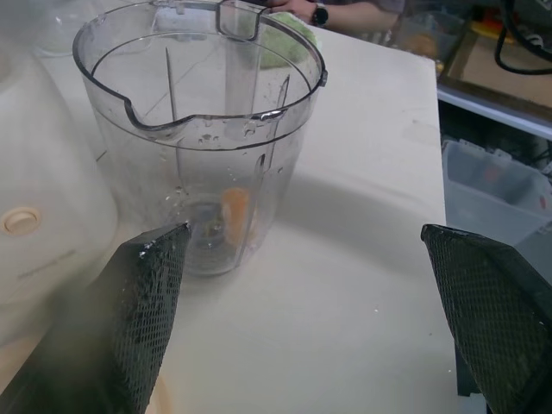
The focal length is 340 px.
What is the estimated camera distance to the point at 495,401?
6.7cm

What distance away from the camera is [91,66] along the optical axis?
0.18 metres

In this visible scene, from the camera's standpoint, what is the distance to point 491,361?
0.227 feet

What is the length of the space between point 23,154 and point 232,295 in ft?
0.57

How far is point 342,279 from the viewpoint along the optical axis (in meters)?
0.30

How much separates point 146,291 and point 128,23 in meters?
0.19

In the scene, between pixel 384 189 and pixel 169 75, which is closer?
pixel 169 75

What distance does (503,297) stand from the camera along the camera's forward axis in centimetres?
6.6

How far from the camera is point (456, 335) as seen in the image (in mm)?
83

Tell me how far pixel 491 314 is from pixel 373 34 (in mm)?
1042

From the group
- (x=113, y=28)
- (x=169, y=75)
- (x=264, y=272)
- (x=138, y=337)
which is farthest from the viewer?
(x=264, y=272)

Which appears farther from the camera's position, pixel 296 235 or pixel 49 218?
pixel 296 235

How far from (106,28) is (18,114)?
0.232 ft

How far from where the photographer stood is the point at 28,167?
0.668 ft

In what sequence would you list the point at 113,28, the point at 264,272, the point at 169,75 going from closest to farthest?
1. the point at 113,28
2. the point at 169,75
3. the point at 264,272

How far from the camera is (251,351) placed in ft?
0.83

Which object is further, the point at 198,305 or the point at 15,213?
the point at 198,305

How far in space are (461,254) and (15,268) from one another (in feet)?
0.91

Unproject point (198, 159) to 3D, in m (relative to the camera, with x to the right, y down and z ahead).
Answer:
(-0.036, -0.023, 0.164)

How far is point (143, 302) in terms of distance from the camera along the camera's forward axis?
0.07 metres

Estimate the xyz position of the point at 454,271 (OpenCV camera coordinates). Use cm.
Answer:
(4.5, 1.6, 8.3)

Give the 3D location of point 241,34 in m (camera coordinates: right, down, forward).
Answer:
(-0.022, -0.118, 0.230)

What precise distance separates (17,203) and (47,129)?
0.05 m
